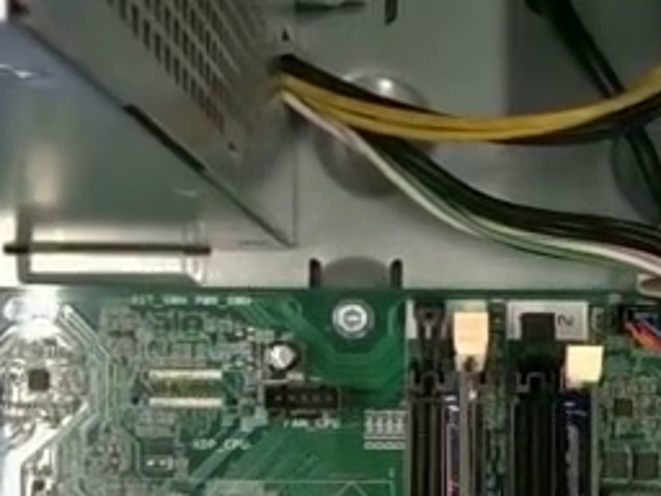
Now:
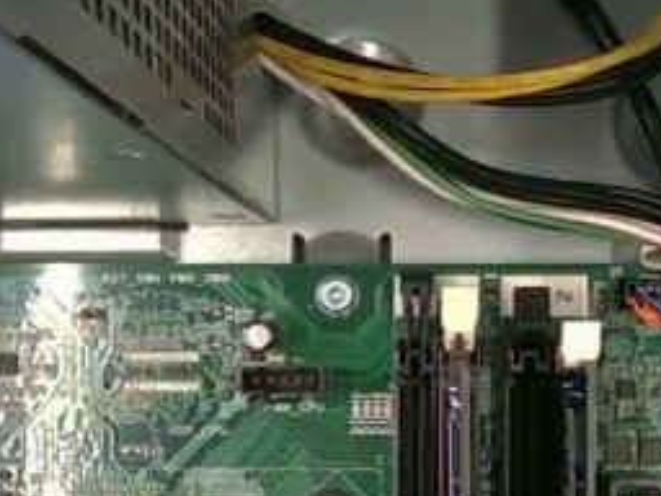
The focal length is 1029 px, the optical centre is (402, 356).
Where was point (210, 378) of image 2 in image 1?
[232, 395]
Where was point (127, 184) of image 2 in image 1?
[158, 213]
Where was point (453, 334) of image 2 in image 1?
[464, 356]
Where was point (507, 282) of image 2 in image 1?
[513, 308]
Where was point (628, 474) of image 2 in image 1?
[624, 487]
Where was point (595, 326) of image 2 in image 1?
[597, 350]
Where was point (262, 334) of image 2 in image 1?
[284, 354]
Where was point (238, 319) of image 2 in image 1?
[260, 339]
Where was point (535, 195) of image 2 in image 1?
[542, 226]
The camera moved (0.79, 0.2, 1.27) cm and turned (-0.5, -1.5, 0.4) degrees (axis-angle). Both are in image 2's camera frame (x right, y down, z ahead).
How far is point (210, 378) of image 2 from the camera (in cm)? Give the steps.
In image 1: (232, 395)
Lens distortion: small
Without the rotation = (232, 395) rotated by (0.5, 1.5, -0.4) degrees = (260, 387)
Parallax in x = 260 - 210 = 50 px
Pixels from centre = 260 - 402 = -142 px
Depth = (focal length * move right - pixels from centre * move ahead) / parallax = (1029 * 0.79 - (-142) * 1.27) / 50 = (812.91 - (-180.34)) / 50 = 993.25 / 50 = 19.9 cm
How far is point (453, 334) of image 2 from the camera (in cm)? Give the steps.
In image 1: (464, 356)
Lens distortion: small
Without the rotation = (464, 356) rotated by (0.5, 1.5, -0.4) degrees = (491, 346)
Parallax in x = 491 - 453 = 38 px
Pixels from centre = 491 - 402 = 89 px
Depth = (focal length * move right - pixels from centre * move ahead) / parallax = (1029 * 0.79 - 89 * 1.27) / 38 = (812.91 - 113.03) / 38 = 699.88 / 38 = 18.4 cm
